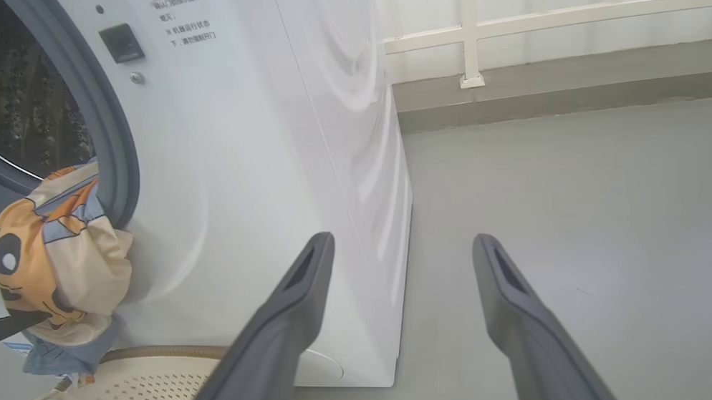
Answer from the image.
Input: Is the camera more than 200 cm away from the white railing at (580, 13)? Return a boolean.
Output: False
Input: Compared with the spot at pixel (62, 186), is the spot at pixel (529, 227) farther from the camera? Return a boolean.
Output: True
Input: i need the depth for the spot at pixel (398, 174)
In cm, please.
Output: The spot at pixel (398, 174) sits about 58.7 cm away.
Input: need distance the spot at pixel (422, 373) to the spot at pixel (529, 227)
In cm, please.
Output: Roughly 31.3 cm in a straight line.
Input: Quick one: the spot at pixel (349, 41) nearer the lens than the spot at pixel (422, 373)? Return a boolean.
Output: True
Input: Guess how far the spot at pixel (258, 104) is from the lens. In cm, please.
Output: Around 21.6 cm.
